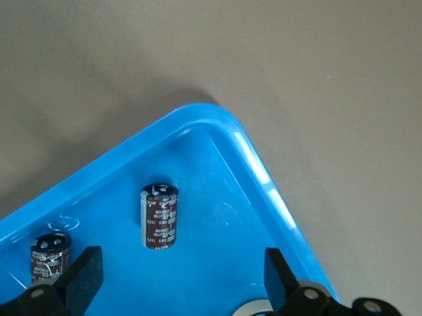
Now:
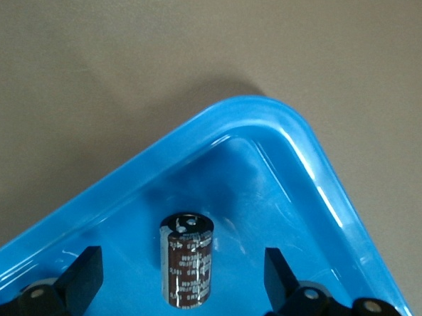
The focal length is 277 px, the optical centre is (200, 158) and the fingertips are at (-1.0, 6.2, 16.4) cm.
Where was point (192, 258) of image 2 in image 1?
[163, 212]
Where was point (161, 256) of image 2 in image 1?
[141, 211]
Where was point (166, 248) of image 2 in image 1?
[145, 205]
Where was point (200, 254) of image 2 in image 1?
[168, 209]
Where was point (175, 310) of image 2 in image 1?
[150, 251]
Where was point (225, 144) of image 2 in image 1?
[189, 135]
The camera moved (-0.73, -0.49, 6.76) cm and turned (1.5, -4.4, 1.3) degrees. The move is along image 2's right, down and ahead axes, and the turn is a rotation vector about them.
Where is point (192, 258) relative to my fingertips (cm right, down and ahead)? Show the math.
Match in image 1: (163, 212)
Lens distortion: small
Corrected for the turn = (163, 212) rotated by (-1.5, 4.4, -1.3) degrees = (186, 220)
Shift in y = 220 − 258 = -38 px
Pixels from centre = 220 − 158 = 62 px
Depth = (focal length × move down − pixels from centre × move ahead) / shift = (277 × (-0.49) − 62 × 6.76) / (-38) = (-135.73 − 419.12) / (-38) = -554.85 / (-38) = 14.6 cm
Right of the camera = (x − centre x) × depth / focal length = (192 − 200) × 14.6 / 277 = -0.4 cm
Down from the camera = (y − centre y) × depth / focal length = (258 − 158) × 14.6 / 277 = 5.3 cm
From the fingertips = (right, down, depth) − fingertips = (-0.4, 5.3, 14.6) − (-1.0, 6.2, 16.4) = (0.6, -0.9, -1.8) cm
Between the fingers? maybe
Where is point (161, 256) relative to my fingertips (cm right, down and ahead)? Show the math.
Match in image 1: (141, 211)
Lens distortion: small
Corrected for the turn = (141, 211) rotated by (-1.5, 4.4, -1.3) degrees = (164, 219)
Shift in y = 219 − 256 = -37 px
Pixels from centre = 219 − 158 = 61 px
Depth = (focal length × move down − pixels from centre × move ahead) / shift = (277 × (-0.49) − 61 × 6.76) / (-37) = (-135.73 − 412.36) / (-37) = -548.09 / (-37) = 14.8 cm
Right of the camera = (x − centre x) × depth / focal length = (161 − 200) × 14.8 / 277 = -2.1 cm
Down from the camera = (y − centre y) × depth / focal length = (256 − 158) × 14.8 / 277 = 5.2 cm
From the fingertips = (right, down, depth) − fingertips = (-2.1, 5.2, 14.8) − (-1.0, 6.2, 16.4) = (-1.1, -1.0, -1.6) cm
Between the fingers? maybe
